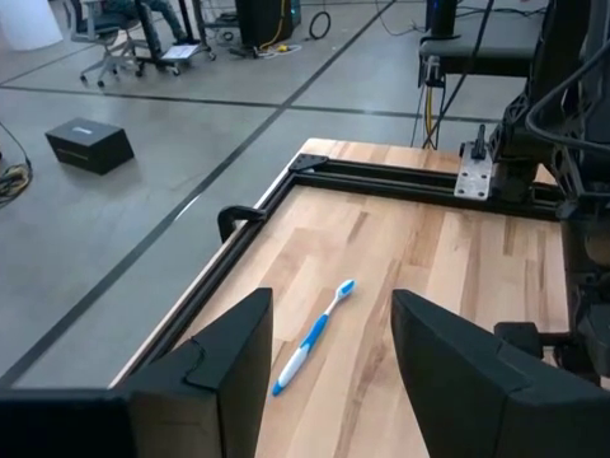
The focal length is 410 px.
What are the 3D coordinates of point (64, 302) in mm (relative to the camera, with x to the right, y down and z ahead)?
(-1061, 321, 1771)

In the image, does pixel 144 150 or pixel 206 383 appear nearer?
pixel 206 383

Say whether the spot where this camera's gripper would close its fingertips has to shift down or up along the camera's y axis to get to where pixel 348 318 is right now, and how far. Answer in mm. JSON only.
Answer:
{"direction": "down", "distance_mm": 92}

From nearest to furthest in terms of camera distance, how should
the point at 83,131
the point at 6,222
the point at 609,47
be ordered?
the point at 609,47 → the point at 6,222 → the point at 83,131

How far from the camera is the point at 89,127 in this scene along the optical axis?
272.6 centimetres

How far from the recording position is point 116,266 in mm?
1929

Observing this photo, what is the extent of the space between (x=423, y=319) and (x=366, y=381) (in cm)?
39.3

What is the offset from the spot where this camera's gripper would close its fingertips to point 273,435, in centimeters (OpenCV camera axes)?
(-3.9, 18.8, 30.1)

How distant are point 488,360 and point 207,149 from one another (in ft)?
9.324

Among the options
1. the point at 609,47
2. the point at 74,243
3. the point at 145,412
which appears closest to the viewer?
the point at 145,412

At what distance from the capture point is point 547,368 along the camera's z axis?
0.065 meters

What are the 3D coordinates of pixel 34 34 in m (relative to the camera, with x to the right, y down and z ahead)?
(-3.247, -2.331, 4.831)

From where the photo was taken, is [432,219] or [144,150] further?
[144,150]

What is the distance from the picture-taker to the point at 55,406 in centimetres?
3.5

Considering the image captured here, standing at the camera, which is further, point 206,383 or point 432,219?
point 432,219

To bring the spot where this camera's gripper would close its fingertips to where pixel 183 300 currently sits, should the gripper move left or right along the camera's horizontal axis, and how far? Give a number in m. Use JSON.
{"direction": "left", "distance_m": 0.169}

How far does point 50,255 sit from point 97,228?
261 mm

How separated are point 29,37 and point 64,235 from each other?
4.079 meters

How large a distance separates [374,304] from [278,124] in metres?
2.593

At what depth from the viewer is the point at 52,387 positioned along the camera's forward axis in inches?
56.18

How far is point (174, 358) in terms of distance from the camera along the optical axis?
6.7 cm

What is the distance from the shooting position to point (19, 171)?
2721mm

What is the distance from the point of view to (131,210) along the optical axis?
7.513ft

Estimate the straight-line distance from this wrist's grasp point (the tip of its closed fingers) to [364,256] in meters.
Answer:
0.500

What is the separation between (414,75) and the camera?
342.8cm

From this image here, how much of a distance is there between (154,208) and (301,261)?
74.03 inches

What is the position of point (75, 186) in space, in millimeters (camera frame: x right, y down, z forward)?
(-1451, -270, 2553)
